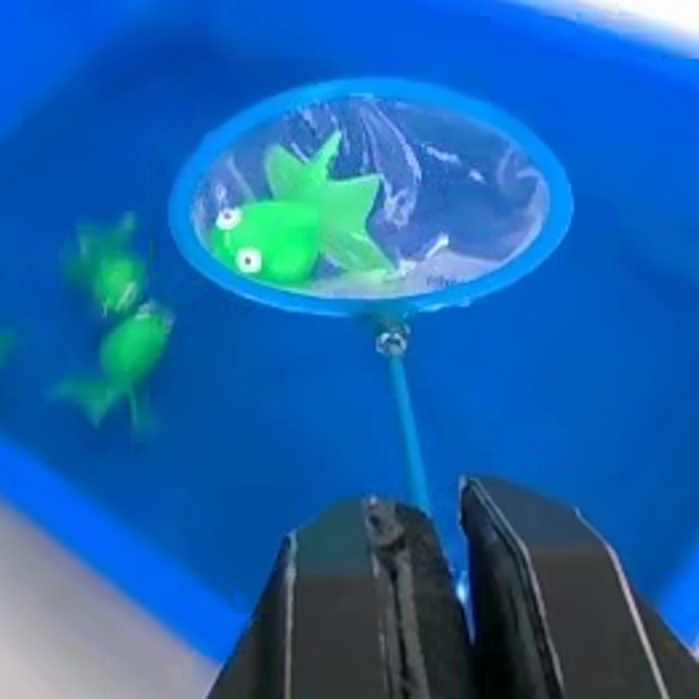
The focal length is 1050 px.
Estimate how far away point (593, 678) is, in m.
0.062
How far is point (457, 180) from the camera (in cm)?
20.4
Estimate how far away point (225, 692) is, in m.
0.067
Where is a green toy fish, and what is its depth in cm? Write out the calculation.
Position in the image: (270, 241)
Edges: (213, 227), (374, 199)
Span in pixels = √((374 - 213)² + (227 - 199)²) = 163 px
Actual span ≈ 3.5 cm
Distance = focal length · actual span / span in pixels = 1050 · 3.5 / 163 = 22.5 cm
